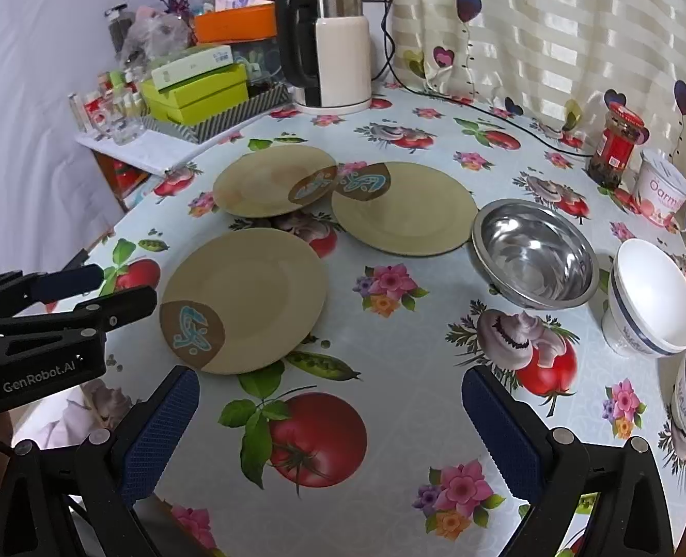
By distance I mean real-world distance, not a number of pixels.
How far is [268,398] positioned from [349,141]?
1.193ft

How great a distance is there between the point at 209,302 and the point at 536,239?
1.034ft

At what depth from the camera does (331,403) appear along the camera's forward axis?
0.680 feet

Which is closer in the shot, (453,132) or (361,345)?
(361,345)

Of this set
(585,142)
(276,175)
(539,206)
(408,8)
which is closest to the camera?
(539,206)

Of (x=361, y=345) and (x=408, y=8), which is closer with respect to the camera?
(x=361, y=345)

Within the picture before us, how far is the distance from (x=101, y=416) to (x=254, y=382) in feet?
0.48

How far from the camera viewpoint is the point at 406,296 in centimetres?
25.9

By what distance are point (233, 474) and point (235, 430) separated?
3.2 cm

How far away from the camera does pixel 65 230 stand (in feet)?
2.62

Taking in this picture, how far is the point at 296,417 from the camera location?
20.2 centimetres

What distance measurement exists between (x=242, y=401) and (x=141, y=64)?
0.97 metres

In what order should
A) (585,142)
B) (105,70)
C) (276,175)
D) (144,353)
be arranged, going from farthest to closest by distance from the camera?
(105,70)
(585,142)
(276,175)
(144,353)

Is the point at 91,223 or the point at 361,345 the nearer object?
the point at 361,345

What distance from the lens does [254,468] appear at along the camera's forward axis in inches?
7.00

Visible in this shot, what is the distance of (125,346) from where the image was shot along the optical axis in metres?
0.24

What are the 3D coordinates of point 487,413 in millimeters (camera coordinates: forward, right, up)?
(87, 46, -43)

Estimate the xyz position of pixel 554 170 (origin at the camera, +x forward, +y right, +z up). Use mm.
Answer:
(389, 326, 164)

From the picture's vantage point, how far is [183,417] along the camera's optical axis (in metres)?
0.09

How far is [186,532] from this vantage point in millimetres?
143

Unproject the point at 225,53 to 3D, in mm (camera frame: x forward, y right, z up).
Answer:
(426, -200, 396)

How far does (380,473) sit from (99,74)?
1.23 metres

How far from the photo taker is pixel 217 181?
35.3 cm
